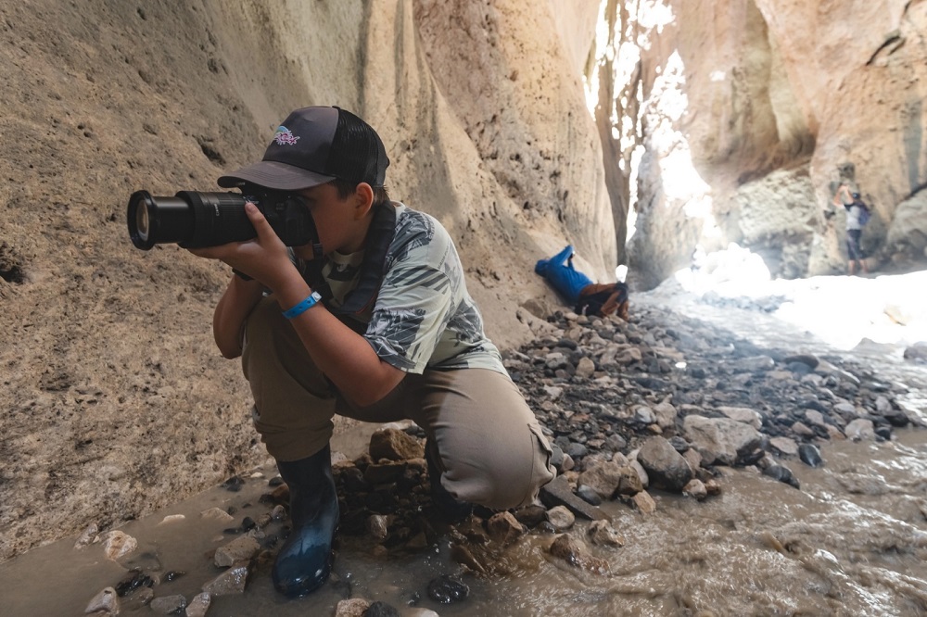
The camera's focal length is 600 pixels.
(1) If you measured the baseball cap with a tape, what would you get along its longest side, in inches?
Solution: about 10.0in
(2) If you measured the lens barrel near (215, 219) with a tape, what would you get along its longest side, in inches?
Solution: about 9.1in
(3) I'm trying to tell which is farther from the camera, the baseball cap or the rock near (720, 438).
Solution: the rock
